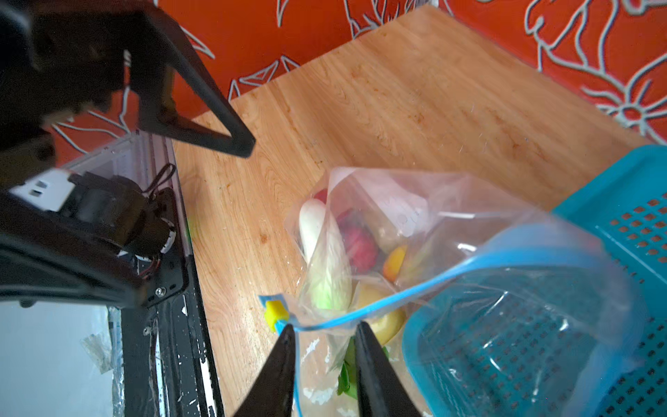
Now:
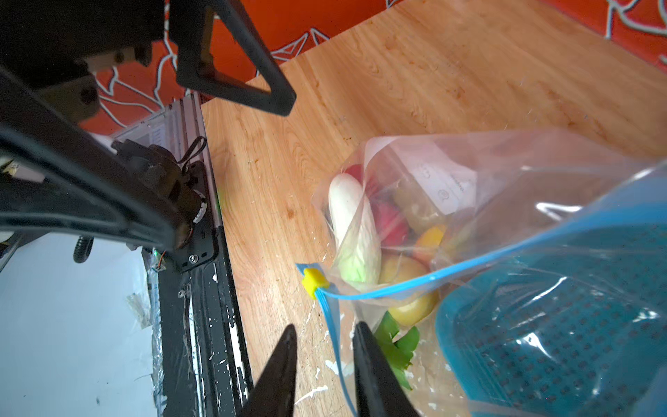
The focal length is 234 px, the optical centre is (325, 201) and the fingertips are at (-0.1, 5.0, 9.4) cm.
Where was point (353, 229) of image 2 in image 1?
[322, 255]
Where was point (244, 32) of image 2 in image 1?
[203, 86]
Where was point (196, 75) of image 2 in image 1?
[157, 122]
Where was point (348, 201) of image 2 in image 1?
[317, 227]
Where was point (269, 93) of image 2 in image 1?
[230, 137]
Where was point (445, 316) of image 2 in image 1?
[410, 335]
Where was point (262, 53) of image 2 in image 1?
[220, 103]
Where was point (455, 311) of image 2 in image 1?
[418, 330]
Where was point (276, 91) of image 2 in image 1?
[236, 135]
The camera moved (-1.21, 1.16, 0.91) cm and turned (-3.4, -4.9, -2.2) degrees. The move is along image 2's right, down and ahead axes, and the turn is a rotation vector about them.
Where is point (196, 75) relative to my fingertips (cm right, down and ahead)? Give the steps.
In image 1: (157, 122)
Lens distortion: small, but non-square pixels can throw off triangulation
Depth ≈ 14.3 cm
Right of the camera ≈ -7.9 cm
Down from the camera ≈ -7.2 cm
From the fingertips = (right, down, depth) - fingertips = (-7.9, -7.2, 14.3) - (-0.1, 5.0, 9.4) = (-7.8, -12.2, 4.9) cm
Would closing now pinch that exact spot? no
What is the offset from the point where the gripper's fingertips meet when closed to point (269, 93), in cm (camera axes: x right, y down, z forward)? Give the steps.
In image 1: (230, 137)
Lens distortion: small, but non-square pixels can throw off triangulation
Depth ≈ 14.0 cm
Right of the camera ≈ -3.4 cm
Down from the camera ≈ -6.0 cm
From the fingertips = (right, down, depth) - fingertips = (-3.4, -6.0, 14.0) - (-0.1, 5.0, 9.4) = (-3.3, -11.0, 4.6) cm
Would closing now pinch that exact spot? no
